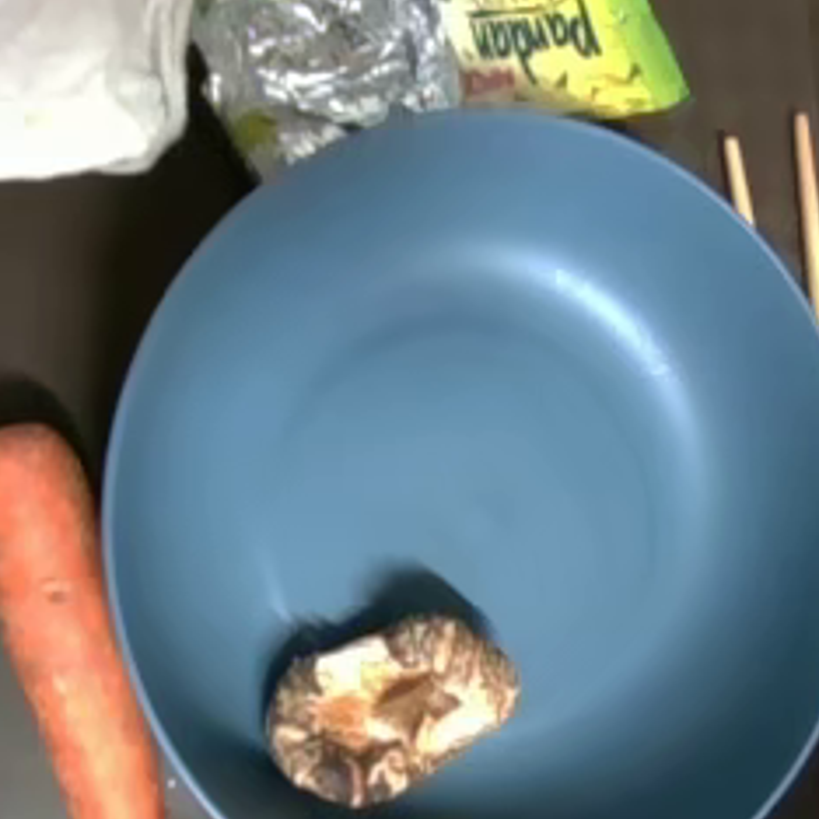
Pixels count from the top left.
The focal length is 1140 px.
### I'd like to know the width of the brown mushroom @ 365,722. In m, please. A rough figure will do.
About 0.04 metres

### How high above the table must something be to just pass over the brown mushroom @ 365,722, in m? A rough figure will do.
About 0.03 metres

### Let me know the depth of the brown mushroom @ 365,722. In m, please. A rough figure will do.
About 0.28 metres

